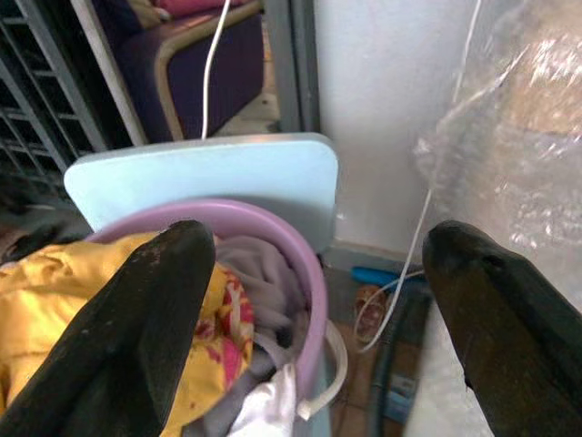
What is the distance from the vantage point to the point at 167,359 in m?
0.070

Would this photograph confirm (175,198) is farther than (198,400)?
Yes

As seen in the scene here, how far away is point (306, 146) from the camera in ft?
1.444

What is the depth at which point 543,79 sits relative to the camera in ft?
0.544

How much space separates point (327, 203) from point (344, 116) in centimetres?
39.4

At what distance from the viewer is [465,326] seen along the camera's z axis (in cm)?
8.2

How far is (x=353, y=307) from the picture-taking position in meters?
0.988

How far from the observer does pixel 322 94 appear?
31.24 inches

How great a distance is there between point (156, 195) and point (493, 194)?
0.404 m

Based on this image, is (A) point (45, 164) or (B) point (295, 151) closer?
(B) point (295, 151)

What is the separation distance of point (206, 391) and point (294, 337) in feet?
0.370

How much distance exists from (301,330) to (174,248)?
0.914 feet

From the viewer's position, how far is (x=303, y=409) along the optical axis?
0.261 meters

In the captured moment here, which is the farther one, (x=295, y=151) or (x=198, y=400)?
(x=295, y=151)

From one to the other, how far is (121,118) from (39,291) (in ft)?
3.480

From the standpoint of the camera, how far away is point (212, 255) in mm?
105

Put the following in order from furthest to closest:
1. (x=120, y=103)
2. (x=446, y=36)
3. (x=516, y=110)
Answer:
(x=120, y=103)
(x=446, y=36)
(x=516, y=110)

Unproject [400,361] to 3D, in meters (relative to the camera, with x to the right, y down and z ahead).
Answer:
(0.266, 0.357, 0.895)

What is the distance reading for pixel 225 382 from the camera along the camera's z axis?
9.40 inches

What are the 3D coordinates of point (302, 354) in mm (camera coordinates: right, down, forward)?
(8, 113, 298)

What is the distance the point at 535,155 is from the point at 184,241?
0.179 m

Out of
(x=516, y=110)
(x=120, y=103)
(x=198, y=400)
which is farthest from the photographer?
(x=120, y=103)

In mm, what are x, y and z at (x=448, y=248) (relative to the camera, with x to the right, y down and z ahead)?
(39, 8, 90)
